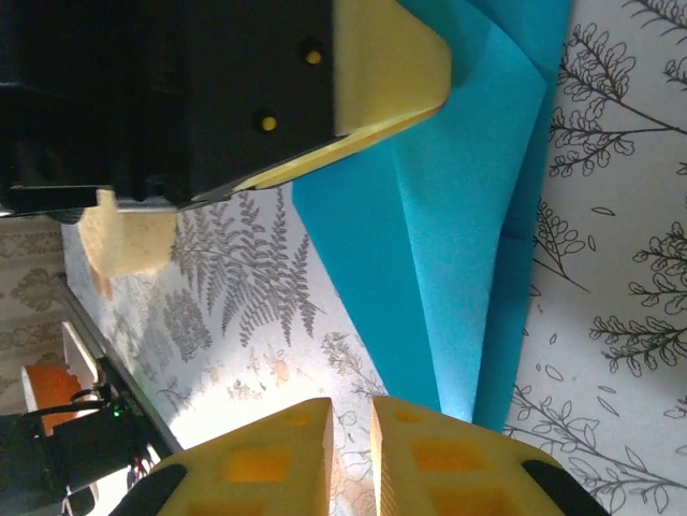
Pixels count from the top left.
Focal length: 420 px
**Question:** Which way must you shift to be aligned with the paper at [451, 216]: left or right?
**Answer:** Right

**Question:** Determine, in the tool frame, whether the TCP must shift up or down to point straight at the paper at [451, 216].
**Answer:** Up

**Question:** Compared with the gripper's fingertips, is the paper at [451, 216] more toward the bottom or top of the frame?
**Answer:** Top

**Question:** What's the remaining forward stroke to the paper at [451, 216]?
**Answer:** 4.8 cm

